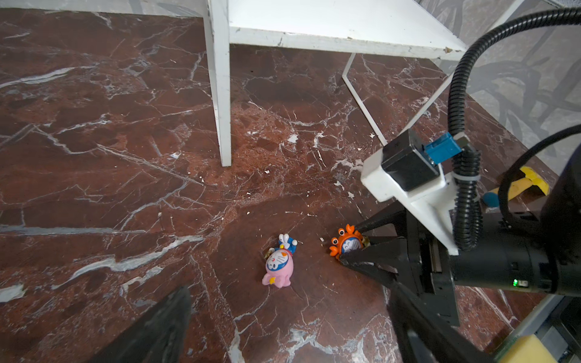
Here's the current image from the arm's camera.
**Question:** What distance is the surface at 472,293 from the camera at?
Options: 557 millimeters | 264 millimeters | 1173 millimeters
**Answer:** 264 millimeters

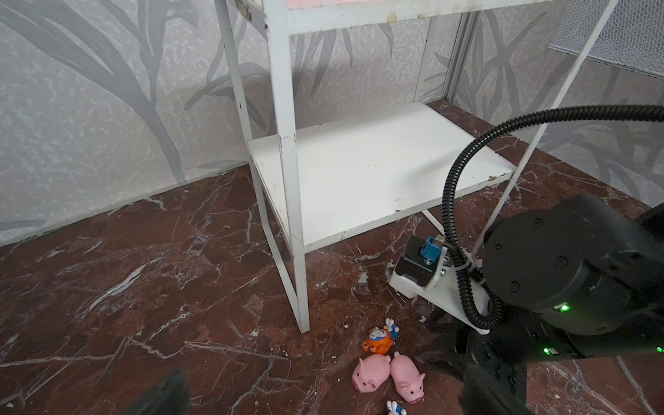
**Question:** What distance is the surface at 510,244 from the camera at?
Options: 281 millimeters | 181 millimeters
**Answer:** 181 millimeters

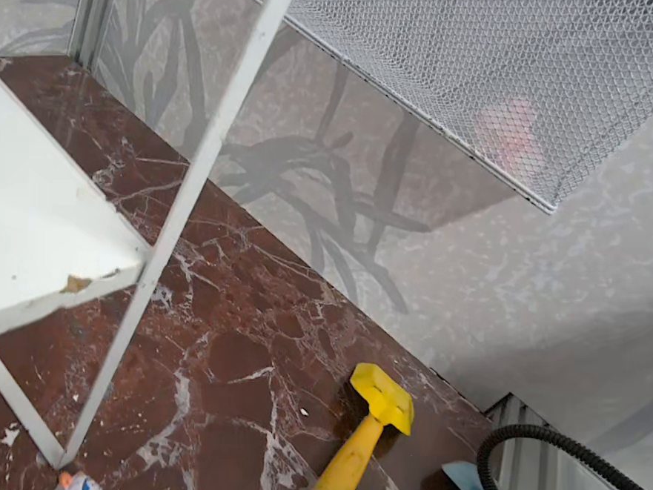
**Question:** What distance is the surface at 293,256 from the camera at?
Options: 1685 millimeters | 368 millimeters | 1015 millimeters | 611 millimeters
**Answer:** 611 millimeters

